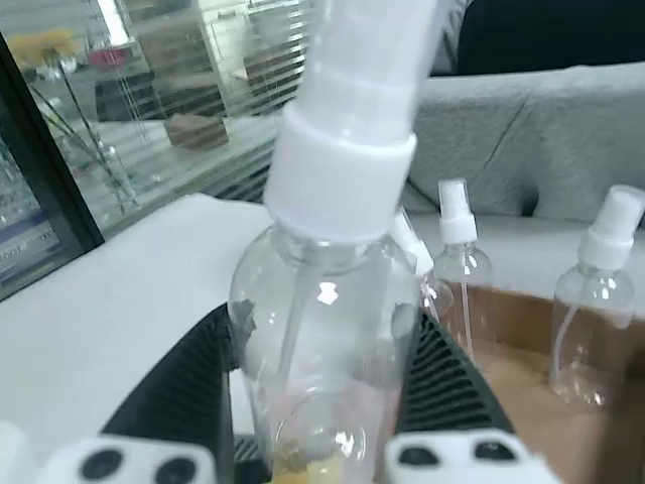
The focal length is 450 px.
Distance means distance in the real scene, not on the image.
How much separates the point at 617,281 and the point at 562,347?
57 millimetres

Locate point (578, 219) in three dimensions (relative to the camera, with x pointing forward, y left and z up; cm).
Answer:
(43.0, -23.4, 2.2)

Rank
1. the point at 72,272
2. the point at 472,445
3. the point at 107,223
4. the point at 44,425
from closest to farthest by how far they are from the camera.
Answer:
the point at 472,445 → the point at 44,425 → the point at 72,272 → the point at 107,223

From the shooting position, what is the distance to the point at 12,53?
65.4 cm

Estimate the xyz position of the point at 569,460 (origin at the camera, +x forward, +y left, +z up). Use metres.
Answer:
(0.263, -0.138, -0.126)

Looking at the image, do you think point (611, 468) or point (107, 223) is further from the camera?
point (107, 223)

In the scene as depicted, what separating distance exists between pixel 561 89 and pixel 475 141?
0.082 metres

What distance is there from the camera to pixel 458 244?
0.301 m

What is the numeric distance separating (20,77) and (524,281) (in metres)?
0.732

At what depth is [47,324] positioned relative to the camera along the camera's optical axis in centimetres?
47.9

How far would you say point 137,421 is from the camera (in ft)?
0.271

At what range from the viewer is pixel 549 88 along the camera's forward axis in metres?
0.346

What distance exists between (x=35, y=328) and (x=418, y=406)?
0.510 meters

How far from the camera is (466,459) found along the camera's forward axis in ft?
0.242

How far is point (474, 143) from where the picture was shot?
16.06 inches

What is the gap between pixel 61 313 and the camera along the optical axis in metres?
0.491

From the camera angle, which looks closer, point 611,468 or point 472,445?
point 472,445

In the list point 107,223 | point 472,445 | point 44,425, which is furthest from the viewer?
point 107,223

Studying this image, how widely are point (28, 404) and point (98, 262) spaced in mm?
220

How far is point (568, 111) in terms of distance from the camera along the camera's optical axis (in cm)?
34.7

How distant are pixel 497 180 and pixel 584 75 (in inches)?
4.62

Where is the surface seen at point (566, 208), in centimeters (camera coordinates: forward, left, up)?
(42.5, -22.0, 3.2)

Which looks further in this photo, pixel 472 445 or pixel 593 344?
pixel 593 344
